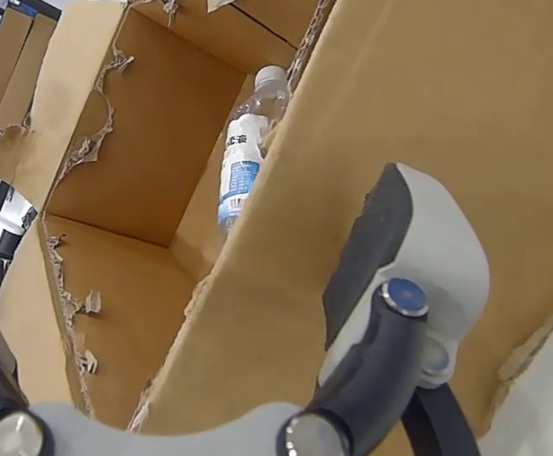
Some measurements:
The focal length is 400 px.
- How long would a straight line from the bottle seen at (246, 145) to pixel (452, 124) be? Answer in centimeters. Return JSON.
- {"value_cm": 18.4}
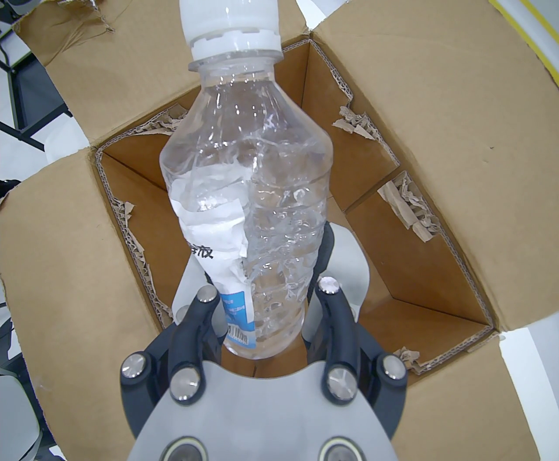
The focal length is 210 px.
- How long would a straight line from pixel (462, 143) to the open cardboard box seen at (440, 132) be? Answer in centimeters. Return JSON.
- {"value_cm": 1.8}
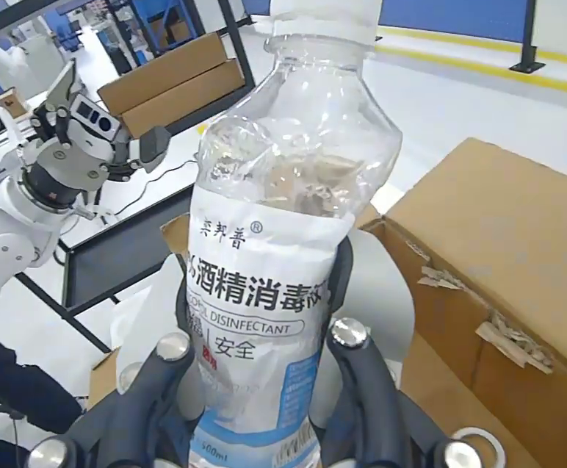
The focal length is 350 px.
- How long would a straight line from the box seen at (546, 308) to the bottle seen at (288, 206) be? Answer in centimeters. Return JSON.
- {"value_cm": 25.6}
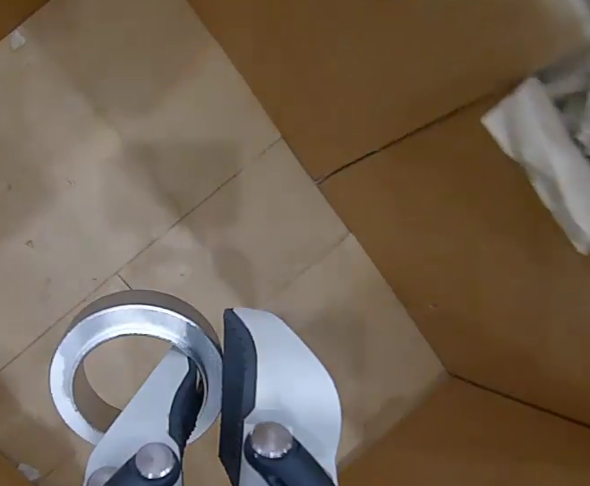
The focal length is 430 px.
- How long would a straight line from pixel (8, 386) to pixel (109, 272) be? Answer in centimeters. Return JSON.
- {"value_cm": 8.0}
